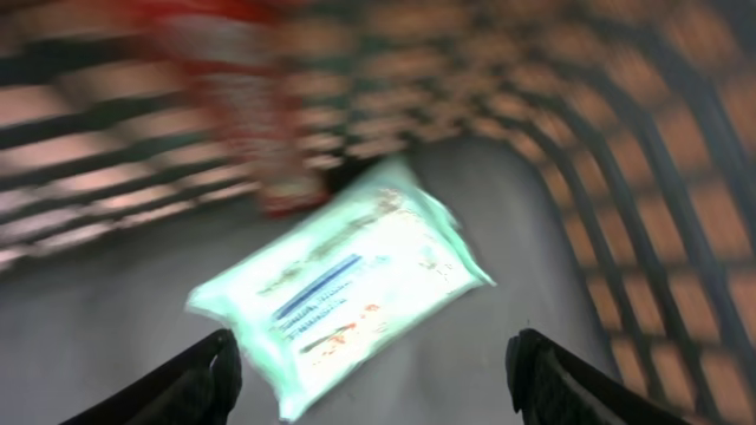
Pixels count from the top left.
direction to move the teal packet @ 332,291 to reach the red packet @ 210,34, left or right: left
depth from camera, the red packet @ 210,34 vs the teal packet @ 332,291: closer
The red packet @ 210,34 is the target; the vertical direction the teal packet @ 332,291 needs to travel in the image is up.
